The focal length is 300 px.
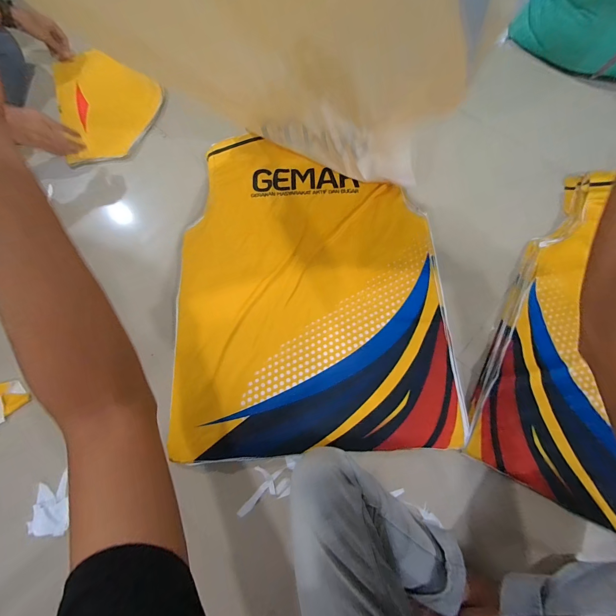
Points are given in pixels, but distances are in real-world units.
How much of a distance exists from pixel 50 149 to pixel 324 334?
2.706 ft

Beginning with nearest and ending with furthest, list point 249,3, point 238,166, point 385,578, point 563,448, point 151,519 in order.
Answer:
point 151,519 < point 249,3 < point 385,578 < point 563,448 < point 238,166

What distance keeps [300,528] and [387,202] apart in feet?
2.274

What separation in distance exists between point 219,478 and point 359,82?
809 mm

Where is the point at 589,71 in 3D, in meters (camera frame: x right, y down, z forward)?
(0.750, -0.628, 0.806)

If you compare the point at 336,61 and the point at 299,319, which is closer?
the point at 336,61

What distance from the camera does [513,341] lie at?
647mm

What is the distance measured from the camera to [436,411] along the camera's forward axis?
23.99 inches

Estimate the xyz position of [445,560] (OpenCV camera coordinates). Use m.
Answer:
(0.229, 0.421, 0.504)

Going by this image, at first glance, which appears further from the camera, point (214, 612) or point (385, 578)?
point (214, 612)

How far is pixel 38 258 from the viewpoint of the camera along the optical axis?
240 mm

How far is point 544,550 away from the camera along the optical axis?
558mm

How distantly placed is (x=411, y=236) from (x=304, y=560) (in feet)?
2.171

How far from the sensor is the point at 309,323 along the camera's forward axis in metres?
0.657

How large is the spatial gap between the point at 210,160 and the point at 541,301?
862mm

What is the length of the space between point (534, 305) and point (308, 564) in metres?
0.668

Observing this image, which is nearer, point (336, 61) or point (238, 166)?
point (336, 61)

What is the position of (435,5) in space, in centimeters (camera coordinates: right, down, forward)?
(17.3, -41.0, 41.1)

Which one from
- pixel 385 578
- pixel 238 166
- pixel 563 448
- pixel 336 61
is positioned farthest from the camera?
pixel 238 166

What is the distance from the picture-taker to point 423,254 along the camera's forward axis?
2.296 ft

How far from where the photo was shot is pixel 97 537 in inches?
7.81

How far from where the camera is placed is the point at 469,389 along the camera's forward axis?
638 mm

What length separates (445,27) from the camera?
43.3cm
